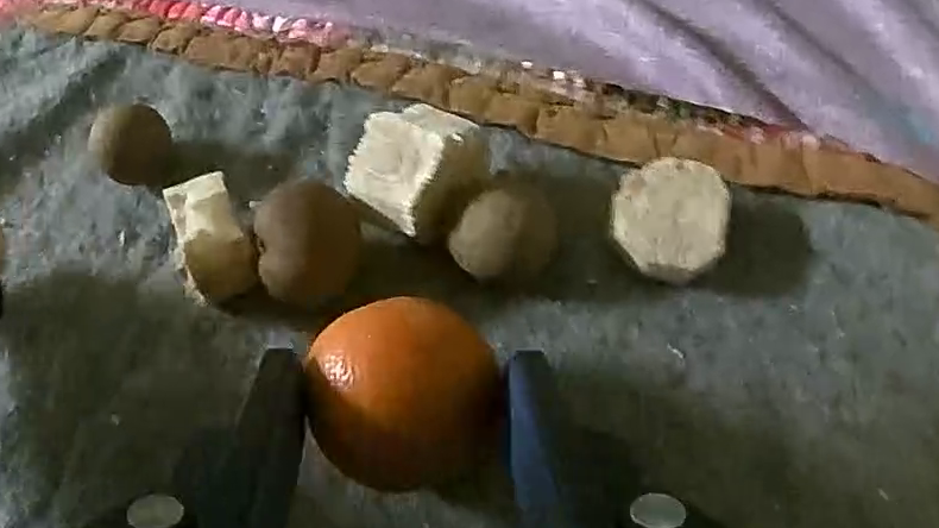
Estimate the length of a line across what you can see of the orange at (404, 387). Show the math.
Physical size ≈ 3.2 cm
Edges: (394, 297), (416, 490)
Size in the image = √((416 − 394)² + (490 − 297)²) = 194 px
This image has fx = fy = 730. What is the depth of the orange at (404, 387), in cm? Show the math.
Distance = focal length × physical size / size in the image = 730 × 3.2 / 194 = 12.0 cm
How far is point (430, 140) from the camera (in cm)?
14.6
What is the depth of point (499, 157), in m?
0.17
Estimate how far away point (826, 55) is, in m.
0.19
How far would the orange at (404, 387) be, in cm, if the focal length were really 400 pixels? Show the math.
Distance = focal length × physical size / size in the image = 400 × 3.2 / 194 = 6.6 cm
